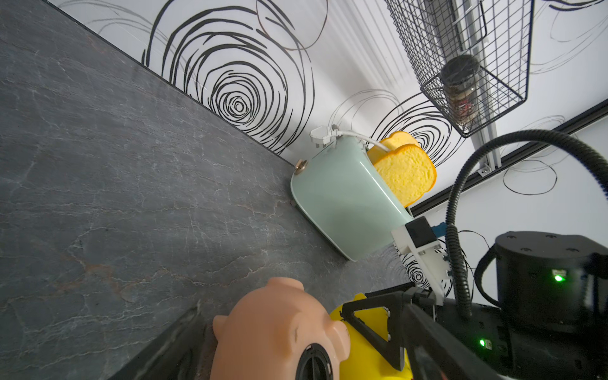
The dark-lidded jar - up or down from the gripper axis in the wrist image? Format: JSON Answer: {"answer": "up"}
Is the dark-lidded jar beyond where the jaws end up after a 8 inches advance along their pointing direction? Format: JSON Answer: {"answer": true}
Measure the sideways offset of the dark-lidded jar from the jaws. In inches, please. Format: JSON Count left as positive. Answer: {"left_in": -8.1}
